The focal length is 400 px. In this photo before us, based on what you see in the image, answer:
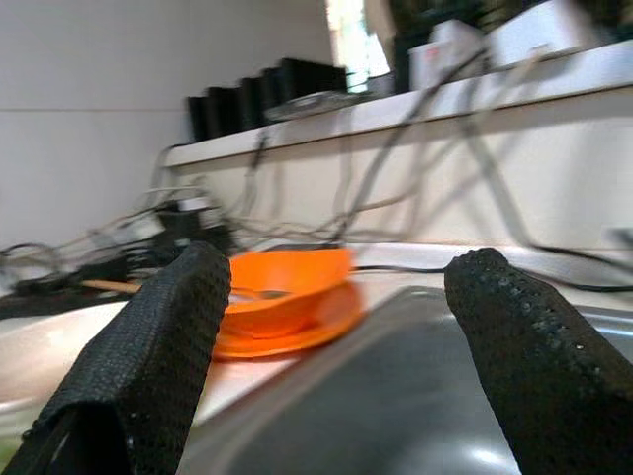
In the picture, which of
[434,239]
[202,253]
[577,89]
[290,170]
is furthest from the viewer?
[290,170]

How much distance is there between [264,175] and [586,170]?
504 mm

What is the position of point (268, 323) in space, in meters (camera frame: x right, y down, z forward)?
(-0.043, 0.084, 0.368)

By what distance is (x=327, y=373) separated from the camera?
34.1 cm

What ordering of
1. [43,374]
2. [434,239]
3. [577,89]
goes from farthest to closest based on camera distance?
1. [434,239]
2. [577,89]
3. [43,374]

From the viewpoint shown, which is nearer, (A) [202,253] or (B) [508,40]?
(A) [202,253]

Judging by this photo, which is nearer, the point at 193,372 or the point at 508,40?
the point at 193,372

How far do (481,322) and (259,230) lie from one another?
68.5 cm

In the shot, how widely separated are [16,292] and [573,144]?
0.797m

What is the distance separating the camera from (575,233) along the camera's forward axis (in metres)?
0.422

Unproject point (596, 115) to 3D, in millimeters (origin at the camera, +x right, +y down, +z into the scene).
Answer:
(280, -117, 387)

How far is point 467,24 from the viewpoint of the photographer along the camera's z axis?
1.549 feet

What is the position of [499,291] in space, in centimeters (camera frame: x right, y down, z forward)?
(3.7, 1.2, 7.9)

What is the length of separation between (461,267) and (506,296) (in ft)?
0.065

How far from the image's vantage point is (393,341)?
0.395m

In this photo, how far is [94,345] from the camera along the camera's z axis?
0.206 ft

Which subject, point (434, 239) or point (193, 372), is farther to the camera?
point (434, 239)

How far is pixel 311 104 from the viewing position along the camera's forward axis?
1.757 feet

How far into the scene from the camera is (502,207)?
1.521ft

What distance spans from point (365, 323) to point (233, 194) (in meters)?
0.483

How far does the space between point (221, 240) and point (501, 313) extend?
0.730m

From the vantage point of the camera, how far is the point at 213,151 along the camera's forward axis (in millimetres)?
794

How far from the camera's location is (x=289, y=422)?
0.303 metres
